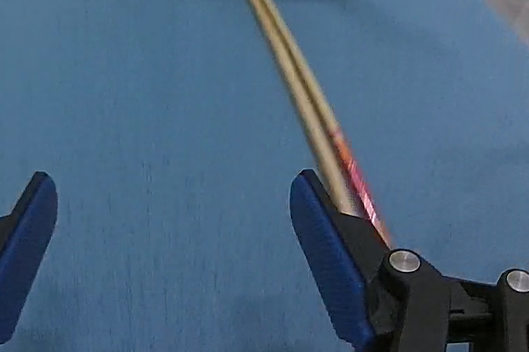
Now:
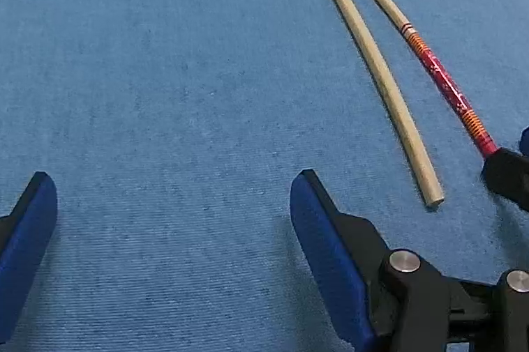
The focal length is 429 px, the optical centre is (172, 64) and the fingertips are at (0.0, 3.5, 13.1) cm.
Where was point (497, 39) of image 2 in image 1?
[452, 121]
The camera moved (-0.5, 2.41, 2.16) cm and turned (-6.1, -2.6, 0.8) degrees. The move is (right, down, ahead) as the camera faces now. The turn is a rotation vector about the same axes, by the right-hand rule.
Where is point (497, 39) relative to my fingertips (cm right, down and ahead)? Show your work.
Match in image 1: (452, 121)
Lens distortion: too large to triangulate
Depth by eye ~ 19.3 cm
Right of the camera ~ 18.6 cm
Down from the camera ~ -1.5 cm
Offset = (right, down, depth) - fingertips = (18.6, -1.5, 19.3) - (0.0, 3.5, 13.1) = (18.6, -5.0, 6.2) cm
Between the fingers? no
